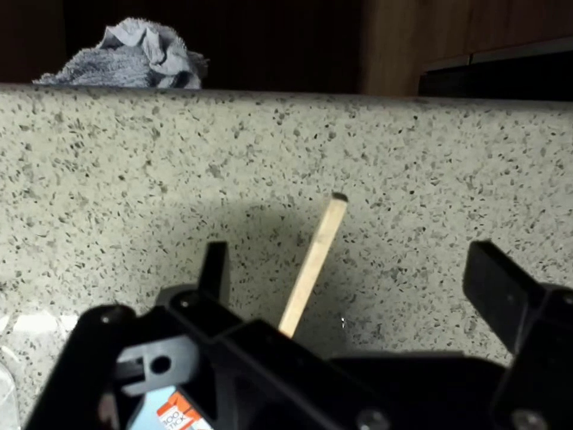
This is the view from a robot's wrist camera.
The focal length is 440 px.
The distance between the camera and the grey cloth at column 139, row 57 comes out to 33.1 cm.
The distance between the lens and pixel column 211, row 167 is 26.6 cm.
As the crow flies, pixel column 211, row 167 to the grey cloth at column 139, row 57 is 13.0 cm.
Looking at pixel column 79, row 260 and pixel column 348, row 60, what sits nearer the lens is pixel column 79, row 260.
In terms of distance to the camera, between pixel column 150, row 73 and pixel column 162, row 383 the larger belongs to pixel column 150, row 73.
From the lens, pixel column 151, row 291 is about 28.1 cm away.
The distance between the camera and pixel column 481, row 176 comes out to 28.6 cm.
